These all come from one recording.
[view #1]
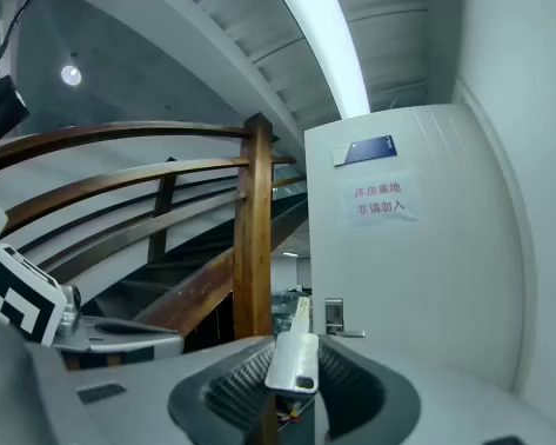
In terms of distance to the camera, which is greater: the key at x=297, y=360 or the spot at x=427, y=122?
the spot at x=427, y=122
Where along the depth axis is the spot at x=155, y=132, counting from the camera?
60.6 centimeters
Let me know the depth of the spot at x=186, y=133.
74.4 centimeters
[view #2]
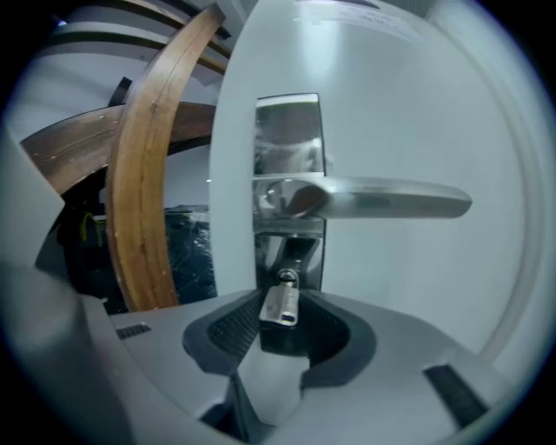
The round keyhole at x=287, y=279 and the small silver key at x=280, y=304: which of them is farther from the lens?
the round keyhole
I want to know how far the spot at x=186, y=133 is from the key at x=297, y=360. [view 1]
92.3 centimeters
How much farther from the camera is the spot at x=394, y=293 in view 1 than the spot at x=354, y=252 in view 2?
41.7 centimeters
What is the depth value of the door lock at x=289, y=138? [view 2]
10.1 centimeters
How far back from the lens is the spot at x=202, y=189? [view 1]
225.6 centimeters
